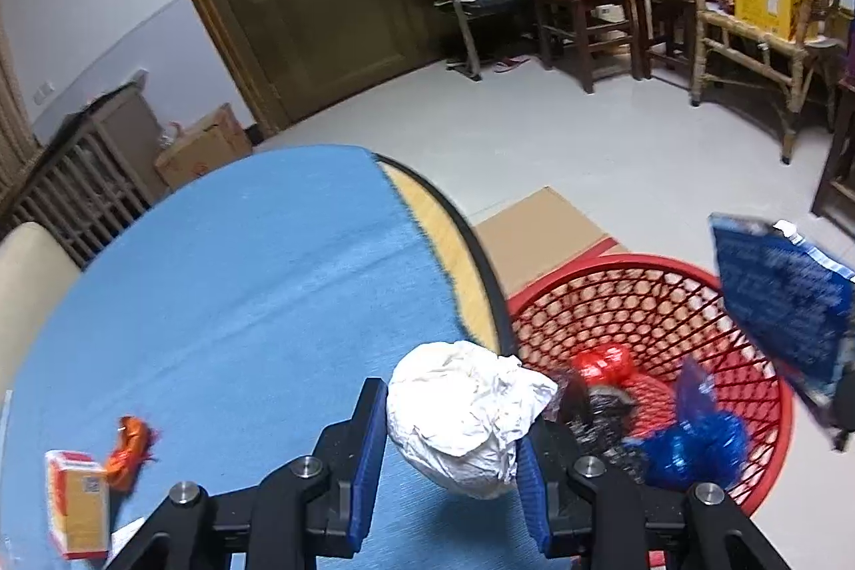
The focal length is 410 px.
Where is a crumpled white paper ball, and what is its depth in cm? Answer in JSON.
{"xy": [466, 419], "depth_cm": 10.6}
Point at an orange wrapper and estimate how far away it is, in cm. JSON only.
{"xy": [129, 445], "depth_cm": 25.0}
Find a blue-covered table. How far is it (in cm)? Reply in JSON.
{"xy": [230, 307], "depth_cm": 35.8}
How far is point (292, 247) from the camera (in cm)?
38.8
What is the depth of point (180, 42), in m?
1.741
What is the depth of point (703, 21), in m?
1.100
